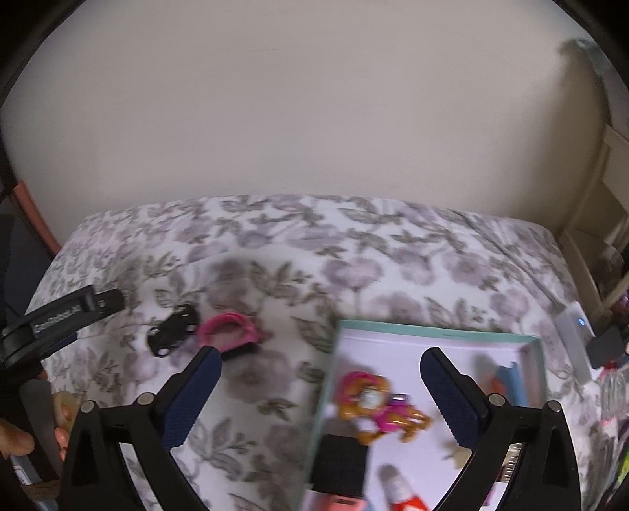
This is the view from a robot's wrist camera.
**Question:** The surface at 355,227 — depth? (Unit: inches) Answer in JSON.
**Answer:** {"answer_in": 13.0}

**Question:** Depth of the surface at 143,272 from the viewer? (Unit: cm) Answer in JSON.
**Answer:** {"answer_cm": 31.5}

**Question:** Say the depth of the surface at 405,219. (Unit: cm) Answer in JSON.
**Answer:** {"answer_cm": 33.5}

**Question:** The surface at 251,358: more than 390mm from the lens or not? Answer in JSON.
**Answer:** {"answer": false}

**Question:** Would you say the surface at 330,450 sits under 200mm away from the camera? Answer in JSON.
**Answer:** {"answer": true}

